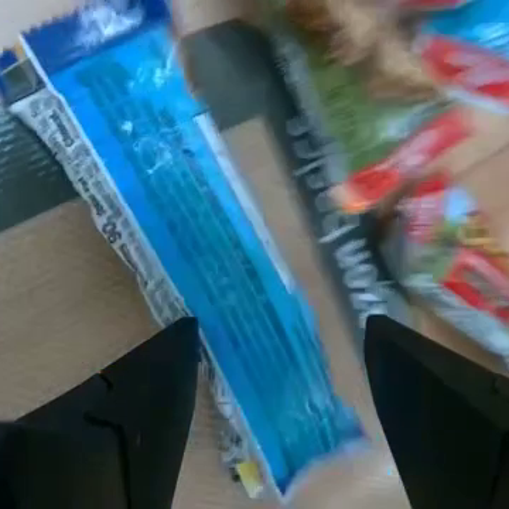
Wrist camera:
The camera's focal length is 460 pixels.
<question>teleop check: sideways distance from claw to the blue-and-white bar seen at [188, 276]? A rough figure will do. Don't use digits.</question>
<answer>Left: two centimetres.</answer>
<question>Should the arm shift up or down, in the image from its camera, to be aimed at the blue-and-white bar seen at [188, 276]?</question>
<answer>Up.</answer>
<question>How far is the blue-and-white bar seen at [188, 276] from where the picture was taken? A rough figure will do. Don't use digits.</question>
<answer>Ten centimetres.</answer>
